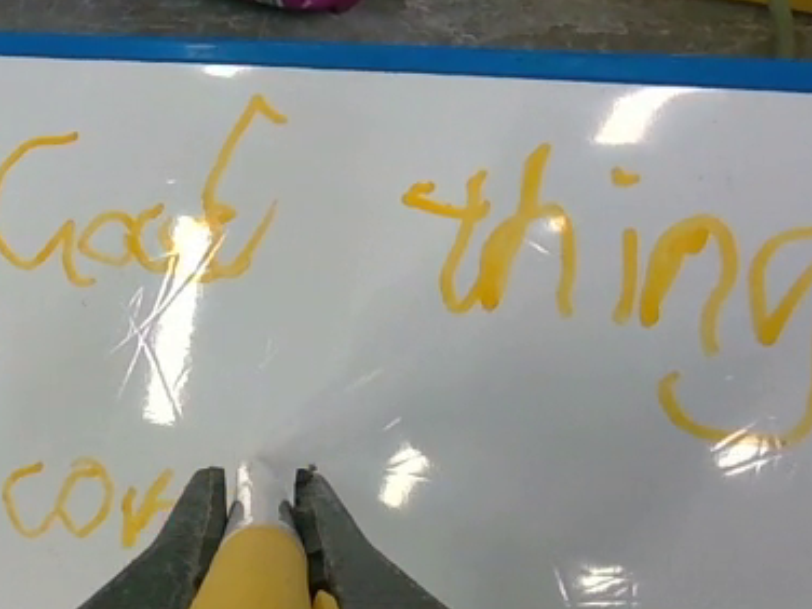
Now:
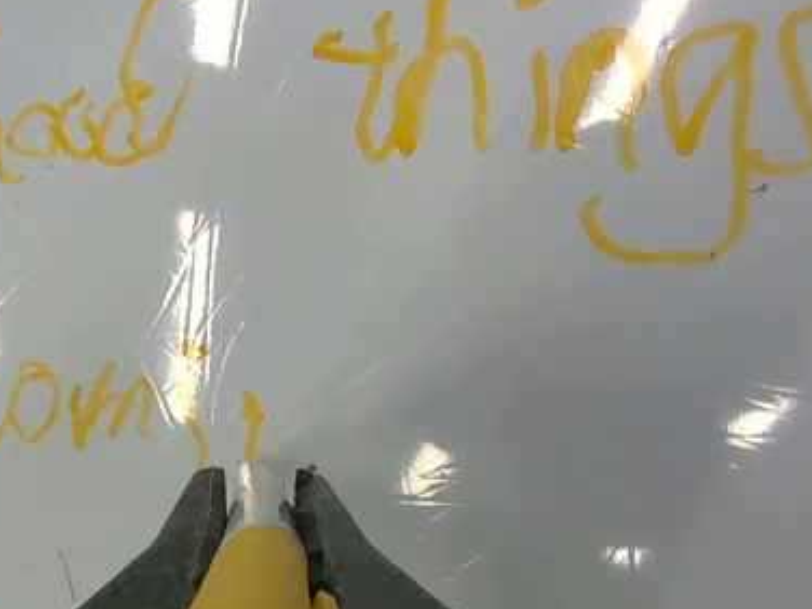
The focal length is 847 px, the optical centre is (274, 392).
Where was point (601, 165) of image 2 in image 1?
[682, 343]
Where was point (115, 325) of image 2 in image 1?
[176, 432]
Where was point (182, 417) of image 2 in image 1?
hidden
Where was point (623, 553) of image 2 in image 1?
out of view
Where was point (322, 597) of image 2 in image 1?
on the gripper
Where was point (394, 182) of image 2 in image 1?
[474, 333]
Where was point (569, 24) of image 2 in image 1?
[663, 207]
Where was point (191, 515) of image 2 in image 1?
on the gripper
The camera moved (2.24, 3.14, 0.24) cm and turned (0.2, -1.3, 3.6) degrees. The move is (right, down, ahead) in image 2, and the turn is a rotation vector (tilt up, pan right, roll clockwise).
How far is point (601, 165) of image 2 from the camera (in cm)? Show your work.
Match in image 1: (682, 343)
Lens distortion: small
Corrected for the turn = (682, 343) rotated by (-0.2, 1.3, -3.6) degrees = (702, 319)
Shift in y = 319 - 165 = 154 px
Pixels from centre = 319 - 392 = -73 px
Depth = (focal length * move down - pixels from centre * move ahead) / shift = (847 * 3.14 - (-73) * 0.24) / 154 = (2659.58 - (-17.52)) / 154 = 2677.1 / 154 = 17.4 cm
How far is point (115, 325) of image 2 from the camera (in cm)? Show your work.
Match in image 1: (176, 432)
Lens distortion: small
Corrected for the turn = (176, 432) rotated by (-0.2, 1.3, -3.6) degrees = (198, 440)
Shift in y = 440 - 325 = 115 px
Pixels from centre = 440 - 392 = 48 px
Depth = (focal length * move down - pixels from centre * move ahead) / shift = (847 * 3.14 - 48 * 0.24) / 115 = (2659.58 - 11.52) / 115 = 2648.06 / 115 = 23.0 cm
